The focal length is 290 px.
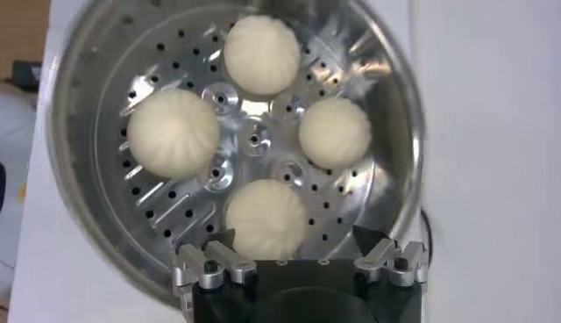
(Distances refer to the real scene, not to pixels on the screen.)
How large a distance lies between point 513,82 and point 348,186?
494 mm

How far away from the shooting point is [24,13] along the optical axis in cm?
99.8

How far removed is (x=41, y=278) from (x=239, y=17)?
1.254 ft

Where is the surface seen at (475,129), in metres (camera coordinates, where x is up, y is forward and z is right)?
(0.064, 0.521, 0.347)

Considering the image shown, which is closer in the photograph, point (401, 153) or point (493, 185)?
point (401, 153)

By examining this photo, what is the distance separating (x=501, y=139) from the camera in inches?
21.18

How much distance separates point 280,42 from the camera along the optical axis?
10.48 inches

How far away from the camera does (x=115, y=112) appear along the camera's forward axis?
0.250 metres

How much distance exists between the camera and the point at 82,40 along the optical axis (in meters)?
0.193

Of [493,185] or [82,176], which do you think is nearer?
[82,176]

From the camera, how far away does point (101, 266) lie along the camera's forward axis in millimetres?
367

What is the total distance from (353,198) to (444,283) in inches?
12.20

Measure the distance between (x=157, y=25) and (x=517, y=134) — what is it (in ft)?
2.076

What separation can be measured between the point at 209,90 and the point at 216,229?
13.1 centimetres

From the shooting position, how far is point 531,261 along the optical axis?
1.720ft

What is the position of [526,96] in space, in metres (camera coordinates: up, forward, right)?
(0.138, 0.578, 0.486)

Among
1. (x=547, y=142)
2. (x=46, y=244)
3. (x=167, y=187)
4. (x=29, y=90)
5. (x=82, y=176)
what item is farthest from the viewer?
(x=29, y=90)

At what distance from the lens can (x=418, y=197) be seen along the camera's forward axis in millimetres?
252

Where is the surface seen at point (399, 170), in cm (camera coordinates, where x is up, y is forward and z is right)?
(-0.5, 26.7, 10.6)

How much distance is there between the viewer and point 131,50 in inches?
10.20

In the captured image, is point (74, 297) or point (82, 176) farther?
point (74, 297)

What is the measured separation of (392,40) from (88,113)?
26.7 cm

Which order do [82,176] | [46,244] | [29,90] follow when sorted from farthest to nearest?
[29,90] > [46,244] > [82,176]
